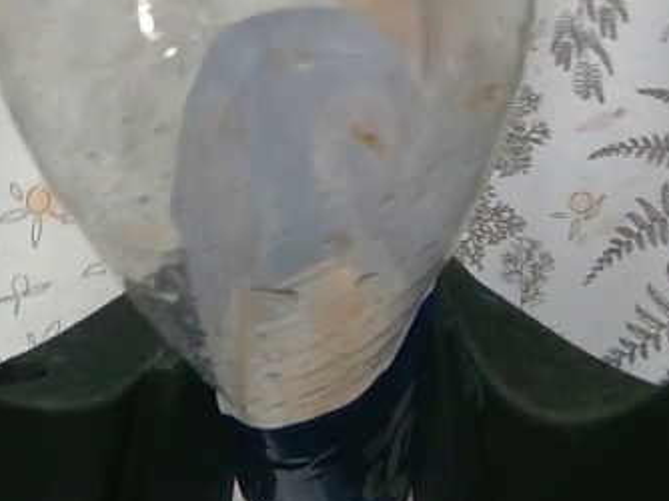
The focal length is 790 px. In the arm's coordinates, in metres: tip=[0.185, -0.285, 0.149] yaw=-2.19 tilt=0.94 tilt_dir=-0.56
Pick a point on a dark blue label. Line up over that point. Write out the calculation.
Dark blue label: at (327, 483)
Spot straight below the gripper: (355, 207)
Gap right in the image ≈ 0.005 m, after correcting for the viewing angle (in raw pixels, the point is left of the landing spot)
Gap up in the image ≈ -0.028 m
Image right, in the arm's axes = (cos(yaw), sin(yaw)) = (cos(-2.19), sin(-2.19)) = (-0.580, -0.814)
Image up, in the arm's axes = (-sin(yaw), cos(yaw)) = (0.814, -0.580)
Move = gap right × image right + gap up × image up = 0.005 × (-0.580, -0.814) + (-0.028) × (0.814, -0.580) = (-0.026, 0.012) m
Target = tip + move = (0.185, -0.285) + (-0.026, 0.012) = (0.159, -0.273) m
Distance to move = √((-0.026)² + 0.012²) = 0.029 m
Lined up before moving (within 0.02 m)? 0.029 ≥ 0.02, so no
